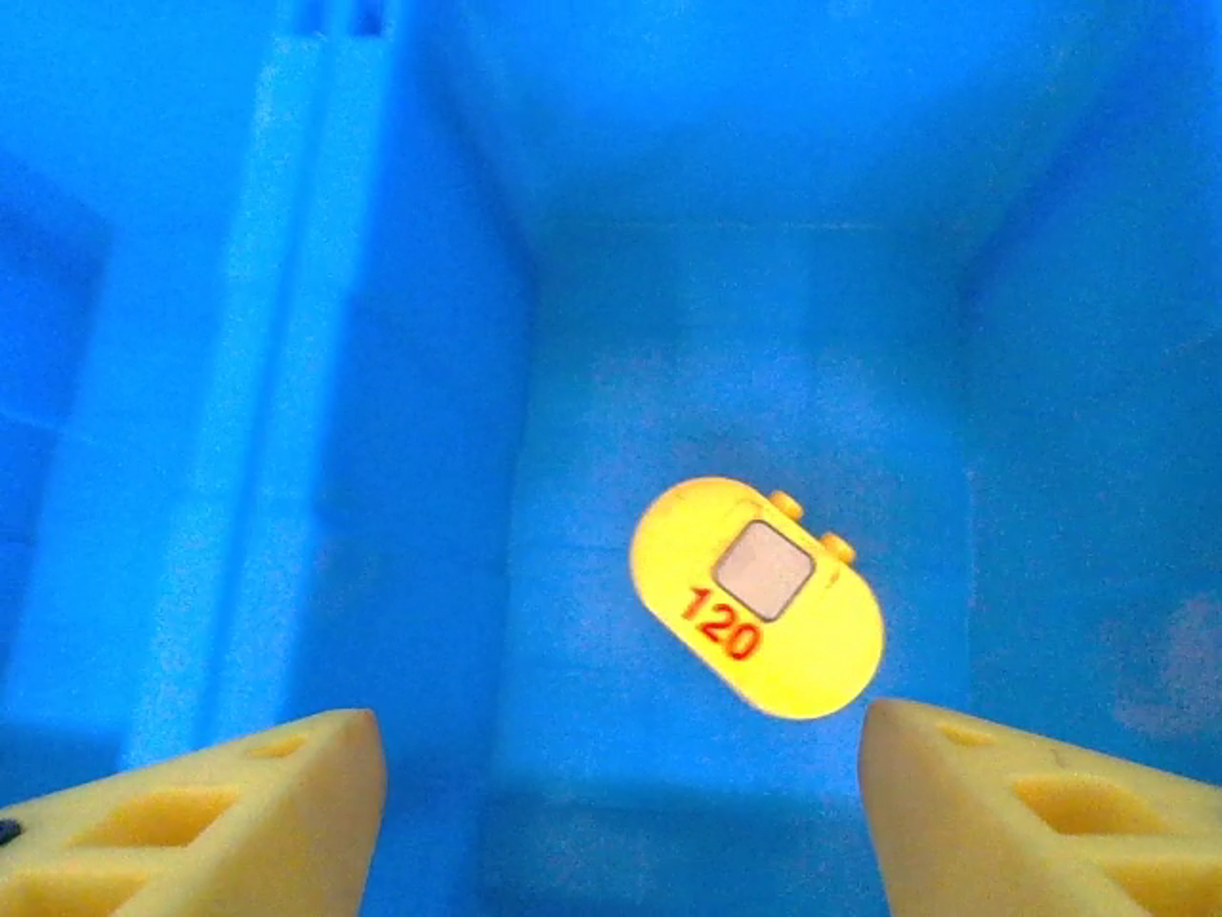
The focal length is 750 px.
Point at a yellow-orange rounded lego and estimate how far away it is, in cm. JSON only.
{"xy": [760, 597], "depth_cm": 17.1}
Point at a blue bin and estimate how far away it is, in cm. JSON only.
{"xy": [388, 291], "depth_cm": 13.2}
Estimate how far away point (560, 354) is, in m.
0.23
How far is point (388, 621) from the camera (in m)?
0.14
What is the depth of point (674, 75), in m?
0.17
